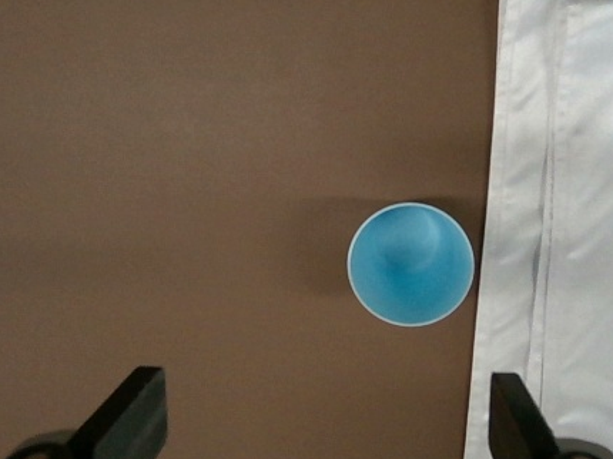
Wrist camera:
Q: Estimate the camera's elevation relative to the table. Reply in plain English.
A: The camera is 0.412 metres above the table.
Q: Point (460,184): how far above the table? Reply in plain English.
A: Point (460,184) is 0.000 metres above the table.
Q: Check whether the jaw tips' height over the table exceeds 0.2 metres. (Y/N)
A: Y
